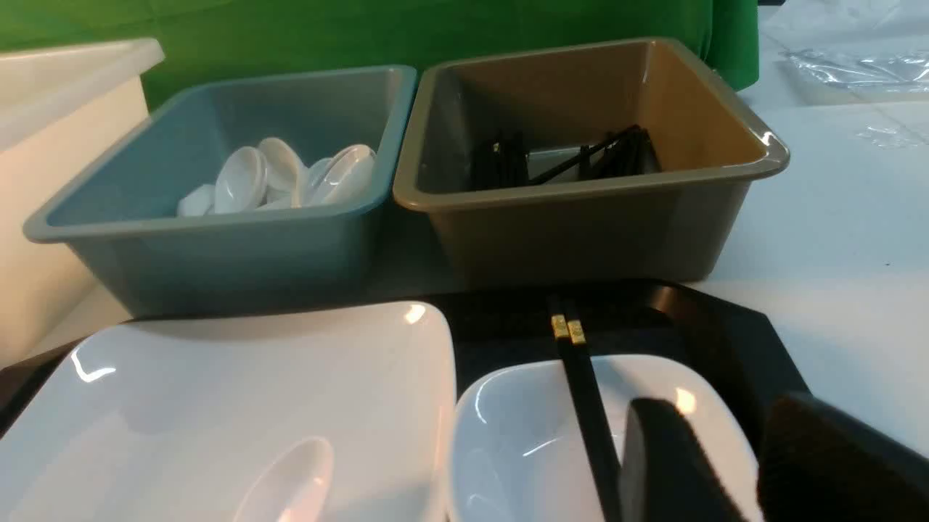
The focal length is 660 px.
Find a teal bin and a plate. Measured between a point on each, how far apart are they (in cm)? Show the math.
Teal bin: pixel (276, 259), depth: about 41.2 cm
Plate: pixel (176, 404), depth: about 36.9 cm
Offset across the image: about 9.2 cm
Depth offset = 41.2 - 36.9 = 4.3 cm
Total distance = sqrt(offset across the image^2 + depth offset^2) = sqrt(9.2^2 + 4.3^2) = 10.2 cm
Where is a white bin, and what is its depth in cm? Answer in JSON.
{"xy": [72, 100], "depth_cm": 47.8}
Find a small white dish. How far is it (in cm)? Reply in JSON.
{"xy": [236, 196], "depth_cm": 53.0}
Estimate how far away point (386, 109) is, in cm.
63.6
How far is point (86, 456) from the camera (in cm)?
34.4
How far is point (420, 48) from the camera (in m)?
0.634
